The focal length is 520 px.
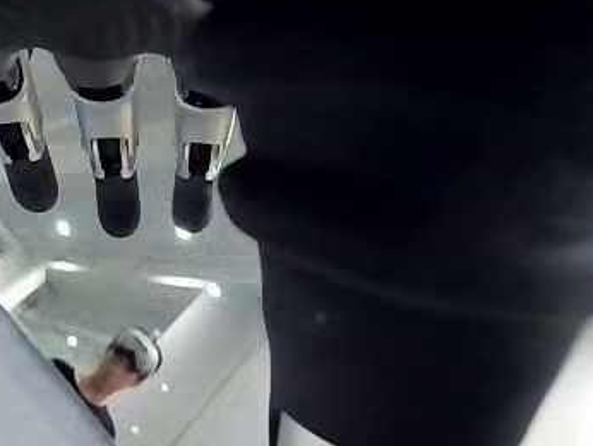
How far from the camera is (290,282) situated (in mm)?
67

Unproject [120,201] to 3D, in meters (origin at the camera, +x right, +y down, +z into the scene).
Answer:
(-0.065, -0.008, 0.186)

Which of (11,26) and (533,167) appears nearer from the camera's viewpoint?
(533,167)

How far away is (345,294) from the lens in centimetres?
6.4

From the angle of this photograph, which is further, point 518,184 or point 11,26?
point 11,26

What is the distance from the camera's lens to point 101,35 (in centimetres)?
8.0

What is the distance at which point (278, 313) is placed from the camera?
73mm

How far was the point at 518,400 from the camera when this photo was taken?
69mm

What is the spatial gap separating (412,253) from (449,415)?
24 millimetres

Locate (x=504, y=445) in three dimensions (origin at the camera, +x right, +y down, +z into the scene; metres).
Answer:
(0.028, 0.031, 0.073)

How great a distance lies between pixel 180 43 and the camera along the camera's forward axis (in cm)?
7.3

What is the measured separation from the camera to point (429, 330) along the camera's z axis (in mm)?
62

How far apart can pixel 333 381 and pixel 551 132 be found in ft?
0.123

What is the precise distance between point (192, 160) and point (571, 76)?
0.443 ft

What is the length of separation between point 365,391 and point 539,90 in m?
0.038

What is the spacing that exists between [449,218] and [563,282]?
1.6 centimetres

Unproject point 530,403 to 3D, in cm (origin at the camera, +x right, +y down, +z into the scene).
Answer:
(3.1, 2.4, 7.2)

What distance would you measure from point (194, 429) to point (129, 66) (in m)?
0.662

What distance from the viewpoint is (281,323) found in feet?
0.240

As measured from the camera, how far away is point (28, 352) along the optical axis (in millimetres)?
490
